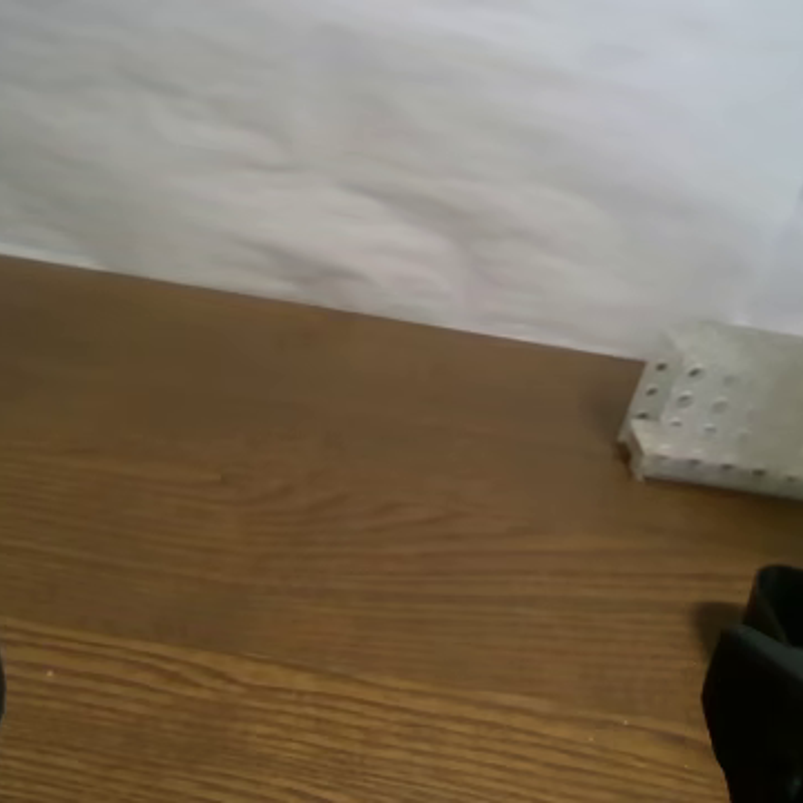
Question: How much approach distance remains between the fingertips and the white perforated rack at pixel (772, 413)? Give it in millimeters. Tell me briefly.
Answer: About 342 mm along the axis.

Question: Does the white perforated rack at pixel (772, 413) lie left or right of the jaws? Tell me briefly.
Answer: Should be right.

